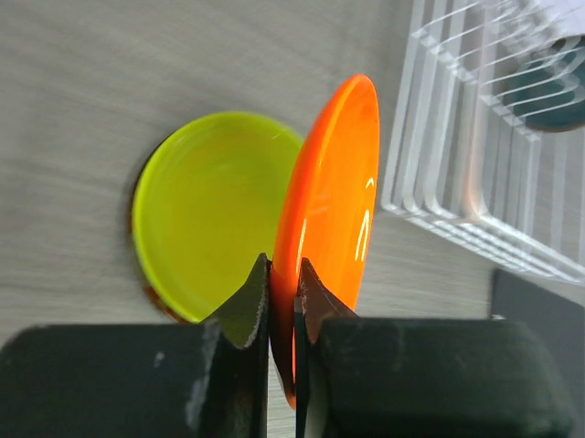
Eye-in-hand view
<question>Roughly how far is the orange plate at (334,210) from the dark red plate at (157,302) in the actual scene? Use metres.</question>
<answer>0.13 metres</answer>
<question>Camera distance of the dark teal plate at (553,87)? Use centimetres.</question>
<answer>46 centimetres</answer>
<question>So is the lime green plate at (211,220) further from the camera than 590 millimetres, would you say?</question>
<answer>no</answer>
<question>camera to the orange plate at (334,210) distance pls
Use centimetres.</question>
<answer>20 centimetres</answer>
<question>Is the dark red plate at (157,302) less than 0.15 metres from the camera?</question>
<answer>no</answer>
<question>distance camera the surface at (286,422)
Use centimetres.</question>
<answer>28 centimetres</answer>
